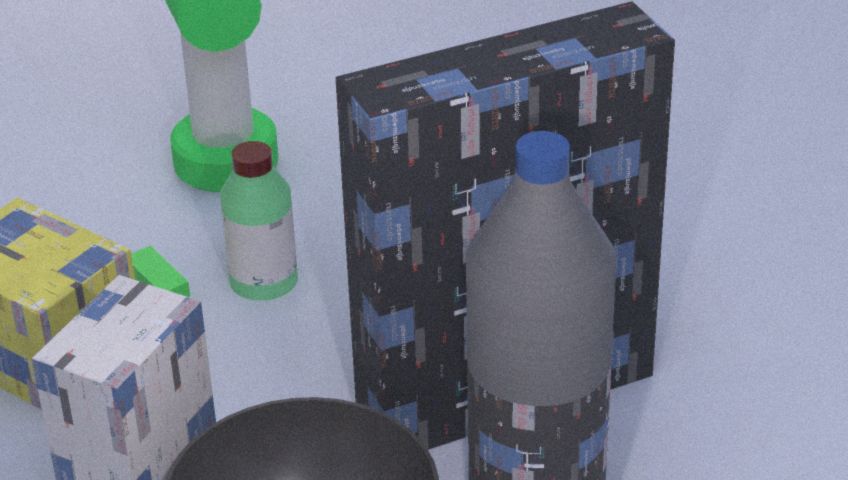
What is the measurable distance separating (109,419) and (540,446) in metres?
0.263

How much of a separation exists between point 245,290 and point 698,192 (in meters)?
0.387

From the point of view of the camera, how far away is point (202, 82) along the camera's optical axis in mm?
1499

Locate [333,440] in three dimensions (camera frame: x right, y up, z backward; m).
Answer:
(-0.061, -0.135, -1.242)

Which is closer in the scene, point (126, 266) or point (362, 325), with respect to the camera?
point (362, 325)

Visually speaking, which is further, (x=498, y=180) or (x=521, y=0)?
(x=521, y=0)

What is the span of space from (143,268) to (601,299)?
0.494 metres

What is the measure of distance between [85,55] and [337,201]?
1.130ft

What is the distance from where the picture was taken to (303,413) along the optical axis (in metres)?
1.237

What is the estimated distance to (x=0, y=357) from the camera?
1.329 meters

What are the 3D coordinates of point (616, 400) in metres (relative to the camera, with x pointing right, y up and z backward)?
(0.138, -0.115, -1.326)

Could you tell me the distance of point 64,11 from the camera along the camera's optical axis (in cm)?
179.5

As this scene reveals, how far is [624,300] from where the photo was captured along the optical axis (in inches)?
50.72

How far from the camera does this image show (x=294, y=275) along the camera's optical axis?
56.51 inches

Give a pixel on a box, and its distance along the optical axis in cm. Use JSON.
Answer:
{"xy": [459, 166], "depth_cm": 115.8}

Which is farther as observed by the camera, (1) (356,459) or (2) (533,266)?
(1) (356,459)

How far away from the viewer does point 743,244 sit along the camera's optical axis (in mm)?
1470

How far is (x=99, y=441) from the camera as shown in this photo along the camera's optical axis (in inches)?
45.06
